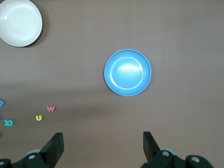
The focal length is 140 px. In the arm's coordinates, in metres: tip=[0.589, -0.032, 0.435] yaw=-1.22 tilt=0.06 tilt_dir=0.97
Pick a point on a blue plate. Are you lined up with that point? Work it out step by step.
Blue plate: pixel (127, 72)
Going straight down, the gripper lands at: (112, 91)
Offset right in the picture ≈ 0.066 m
Offset up in the picture ≈ 0.084 m
Picture right, in the arm's axes = (cos(yaw), sin(yaw)) = (cos(-1.22), sin(-1.22)) = (0.344, -0.939)
Picture up, in the arm's axes = (-sin(yaw), cos(yaw)) = (0.939, 0.344)
Move = offset right × picture right + offset up × picture up = 0.066 × (0.344, -0.939) + 0.084 × (0.939, 0.344) = (0.102, -0.033) m
New position = tip + move = (0.589, -0.032) + (0.102, -0.033) = (0.691, -0.065) m
Length of the move = √(0.102² + (-0.033)²) = 0.107 m
Lined up (within 0.02 m)? 0.107 ≥ 0.02, so no
